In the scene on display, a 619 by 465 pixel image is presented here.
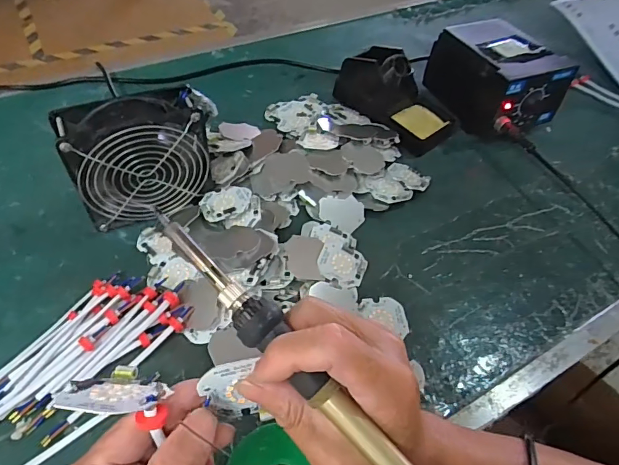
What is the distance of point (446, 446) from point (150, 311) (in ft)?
0.834

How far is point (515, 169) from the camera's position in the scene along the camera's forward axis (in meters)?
0.534

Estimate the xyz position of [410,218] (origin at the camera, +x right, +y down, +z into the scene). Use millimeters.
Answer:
(110, -15, 480)

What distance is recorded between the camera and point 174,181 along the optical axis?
42.2 cm

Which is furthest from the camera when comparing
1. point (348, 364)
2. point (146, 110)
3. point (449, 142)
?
point (449, 142)

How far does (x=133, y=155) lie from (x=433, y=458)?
12.76 inches

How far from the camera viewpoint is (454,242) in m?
0.463

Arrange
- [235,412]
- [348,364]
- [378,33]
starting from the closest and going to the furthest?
[348,364], [235,412], [378,33]

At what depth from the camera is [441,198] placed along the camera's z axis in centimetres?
50.2

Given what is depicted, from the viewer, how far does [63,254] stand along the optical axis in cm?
41.3

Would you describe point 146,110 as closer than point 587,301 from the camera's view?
Yes

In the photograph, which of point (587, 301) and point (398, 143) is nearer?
point (587, 301)

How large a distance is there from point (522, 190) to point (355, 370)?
0.420 metres

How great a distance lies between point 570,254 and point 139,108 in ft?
1.469

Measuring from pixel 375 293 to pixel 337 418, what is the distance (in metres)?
0.228

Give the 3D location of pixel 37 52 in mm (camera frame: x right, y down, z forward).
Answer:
(-1128, -746, 1831)

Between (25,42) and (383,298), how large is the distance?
2.074 metres

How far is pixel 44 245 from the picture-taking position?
1.369 ft

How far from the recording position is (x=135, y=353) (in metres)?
0.359

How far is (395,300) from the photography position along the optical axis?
16.41 inches

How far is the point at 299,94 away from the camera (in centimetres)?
59.2

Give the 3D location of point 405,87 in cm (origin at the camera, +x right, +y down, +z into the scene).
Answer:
(11.9, -18.0, 54.8)

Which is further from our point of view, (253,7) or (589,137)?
(253,7)
